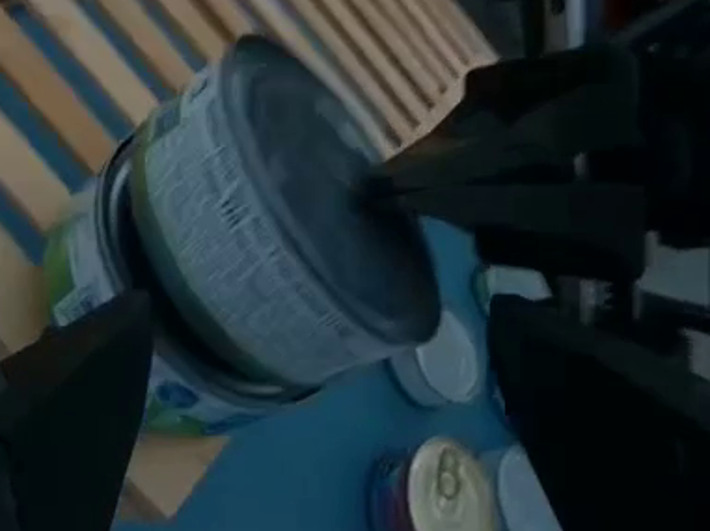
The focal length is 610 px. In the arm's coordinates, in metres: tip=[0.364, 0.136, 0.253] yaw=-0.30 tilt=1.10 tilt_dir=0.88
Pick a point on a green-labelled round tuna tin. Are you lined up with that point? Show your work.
Green-labelled round tuna tin: at (202, 401)
Where the gripper would land if lowered vertically: (208, 388)
Gap right in the picture ≈ 0.003 m
Gap up in the picture ≈ -0.001 m
Picture right, in the arm's axes = (cos(yaw), sin(yaw)) = (cos(-0.30), sin(-0.30)) = (0.955, -0.296)
Picture up, in the arm's axes = (-sin(yaw), cos(yaw)) = (0.296, 0.955)
Move = gap right · picture right + gap up · picture up = 0.003 · (0.955, -0.296) + (-0.001) · (0.296, 0.955) = (0.003, -0.002) m
Goal = tip + move = (0.364, 0.136) + (0.003, -0.002) = (0.367, 0.134) m
Length of the move = √(0.003² + (-0.002)²) = 0.004 m
Lined up (within 0.02 m)? 0.004 < 0.02, so yes
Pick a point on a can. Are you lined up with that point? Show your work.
Can: at (293, 271)
Where the gripper would land if lowered vertically: (208, 388)
Gap right in the picture ≈ -0.001 m
Gap up in the picture ≈ 0.013 m
Picture right, in the arm's axes = (cos(yaw), sin(yaw)) = (cos(-0.30), sin(-0.30)) = (0.955, -0.296)
Picture up, in the arm's axes = (-sin(yaw), cos(yaw)) = (0.296, 0.955)
Move = gap right · picture right + gap up · picture up = -0.001 · (0.955, -0.296) + 0.013 · (0.296, 0.955) = (0.003, 0.013) m
Goal = tip + move = (0.364, 0.136) + (0.003, 0.013) = (0.367, 0.149) m
Length of the move = √(0.003² + 0.013²) = 0.013 m
Lined up (within 0.02 m)? 0.013 < 0.02, so yes
